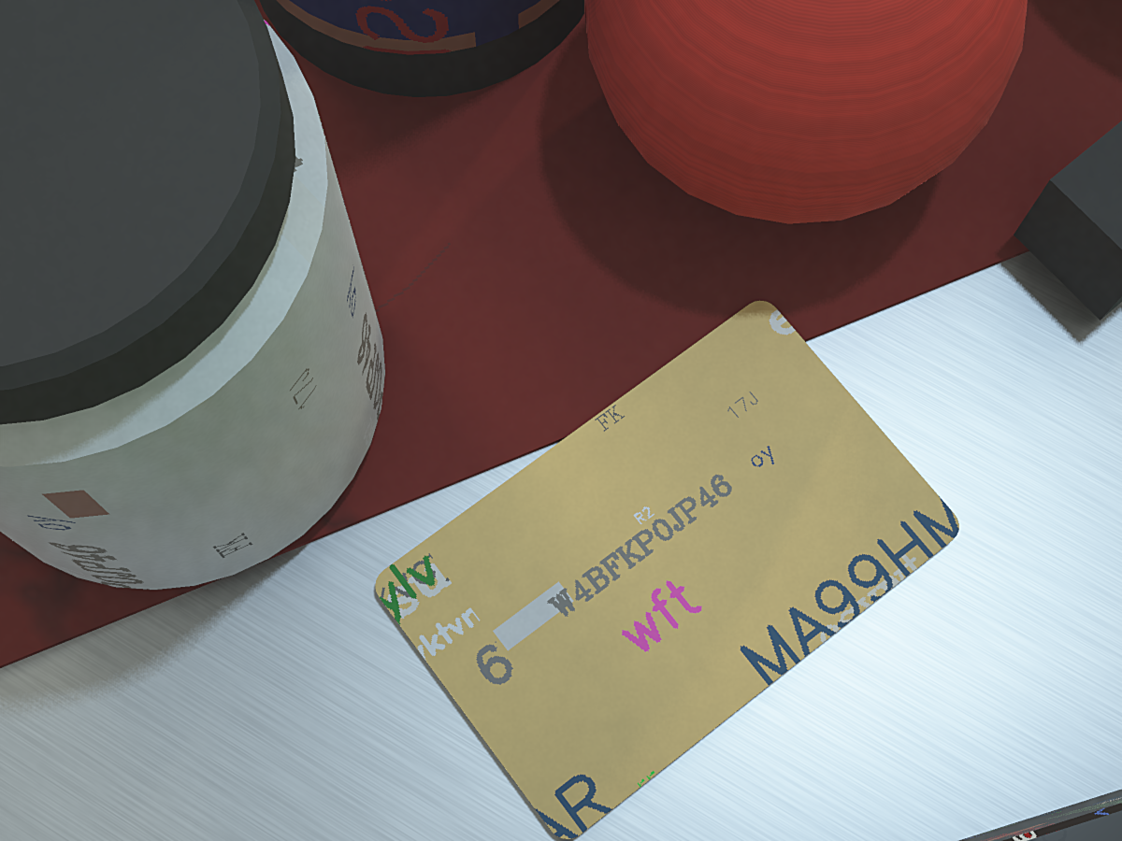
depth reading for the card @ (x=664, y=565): 10.2 inches
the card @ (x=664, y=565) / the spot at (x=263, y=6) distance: 5.1 inches
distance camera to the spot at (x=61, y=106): 7.0 inches
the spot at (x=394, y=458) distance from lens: 10.5 inches
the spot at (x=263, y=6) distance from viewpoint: 11.5 inches
